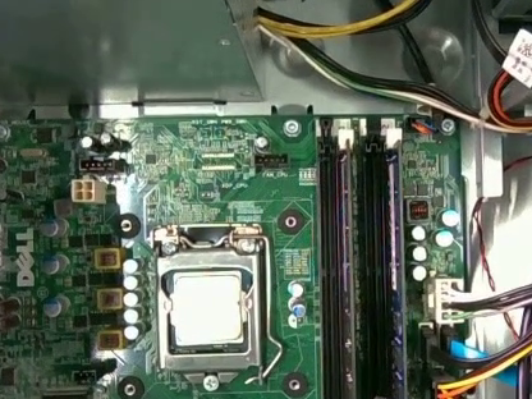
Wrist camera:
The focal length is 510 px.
Q1. the CPU socket broader than 0.9 inches
a) Yes
b) No
A1. a) Yes

